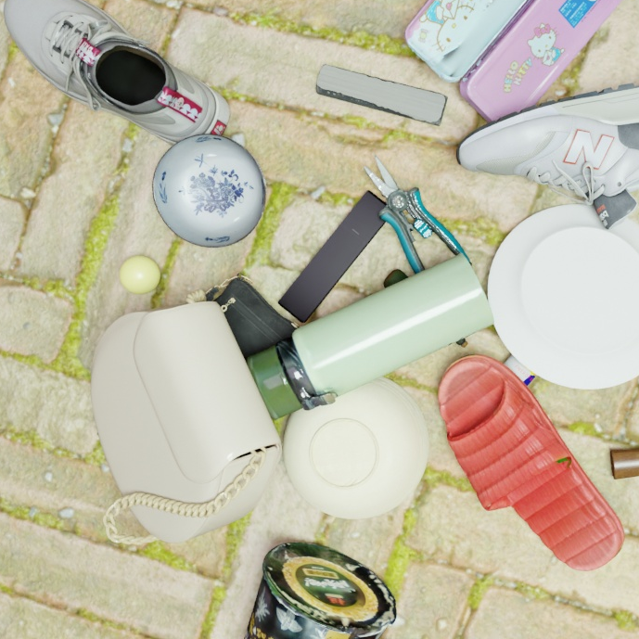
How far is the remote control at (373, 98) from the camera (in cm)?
87.8
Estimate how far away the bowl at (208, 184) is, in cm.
86.6
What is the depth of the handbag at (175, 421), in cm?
78.7
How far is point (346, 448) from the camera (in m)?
0.799
